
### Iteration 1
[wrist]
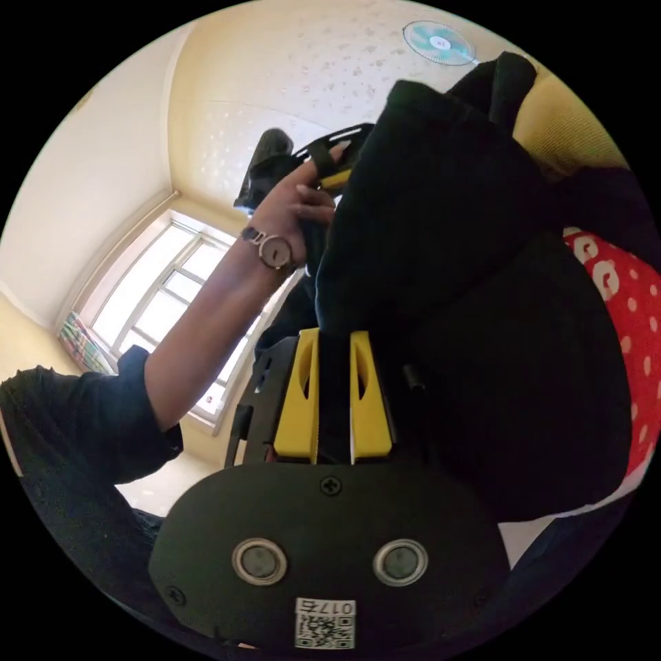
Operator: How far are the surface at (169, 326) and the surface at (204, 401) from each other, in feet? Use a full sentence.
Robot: The surface at (204, 401) lies at a distance from the surface at (169, 326) of about 3.0 ft.
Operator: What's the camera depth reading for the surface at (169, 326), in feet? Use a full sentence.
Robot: As far as I can tell, the surface at (169, 326) is 5.3 ft from the camera.

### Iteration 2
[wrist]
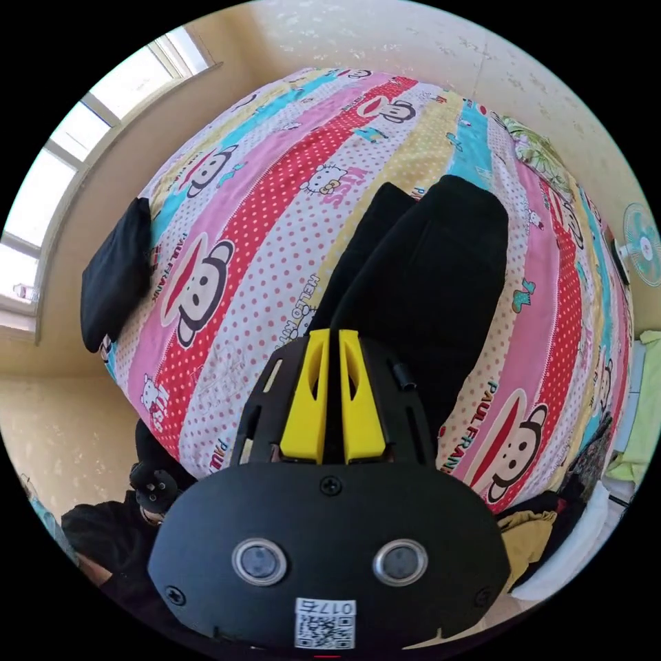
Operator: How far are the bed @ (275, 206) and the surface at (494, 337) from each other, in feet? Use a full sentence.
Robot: The actual distance between the bed @ (275, 206) and the surface at (494, 337) is close to 1.4 ft.
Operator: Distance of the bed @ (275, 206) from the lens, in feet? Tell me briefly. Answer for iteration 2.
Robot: The bed @ (275, 206) is at a depth of 1.0 ft.
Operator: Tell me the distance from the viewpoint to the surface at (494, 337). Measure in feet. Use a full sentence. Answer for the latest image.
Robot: Along the camera's viewing axis, the surface at (494, 337) is 0.8 ft out.
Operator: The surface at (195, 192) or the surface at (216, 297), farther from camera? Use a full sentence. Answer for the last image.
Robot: Of the surface at (195, 192) and the surface at (216, 297), the one with the larger depth is the surface at (195, 192).
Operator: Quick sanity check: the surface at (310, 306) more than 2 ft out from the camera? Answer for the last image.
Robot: no
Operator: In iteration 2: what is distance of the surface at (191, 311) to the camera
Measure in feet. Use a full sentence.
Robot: Relative to the camera, the surface at (191, 311) sits at a depth of 1.0 ft.
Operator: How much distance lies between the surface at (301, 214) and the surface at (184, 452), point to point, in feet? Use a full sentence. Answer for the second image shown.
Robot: In the real scene, the surface at (301, 214) and the surface at (184, 452) are separated by 1.6 ft, point to point.
